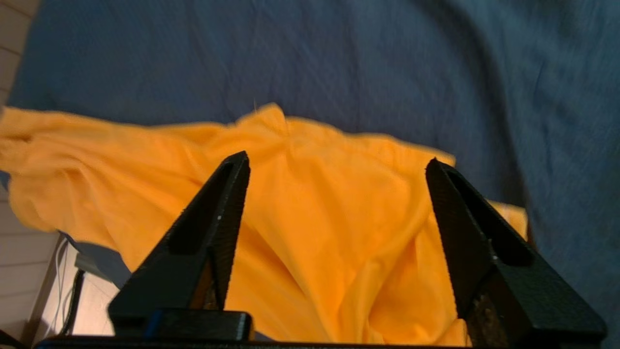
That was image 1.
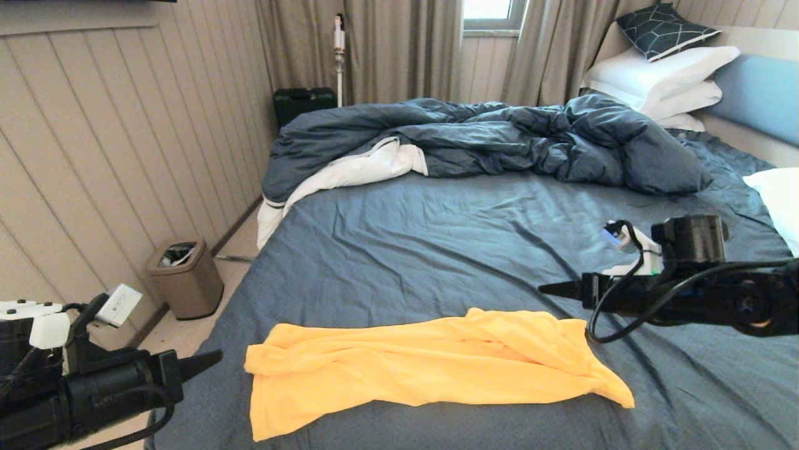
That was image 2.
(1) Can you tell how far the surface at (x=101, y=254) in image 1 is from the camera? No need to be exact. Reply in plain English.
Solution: 0.38m or so.
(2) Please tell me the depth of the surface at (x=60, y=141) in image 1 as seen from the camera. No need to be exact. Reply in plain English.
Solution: That's 0.36m.
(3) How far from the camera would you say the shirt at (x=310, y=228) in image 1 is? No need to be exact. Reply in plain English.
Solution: The shirt at (x=310, y=228) in image 1 sits about 0.21m away.
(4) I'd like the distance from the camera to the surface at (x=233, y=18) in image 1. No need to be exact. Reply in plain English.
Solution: Maybe 0.30m.
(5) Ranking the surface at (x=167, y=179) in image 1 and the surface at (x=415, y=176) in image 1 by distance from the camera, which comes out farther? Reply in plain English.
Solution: It would be the surface at (x=167, y=179) in image 1.
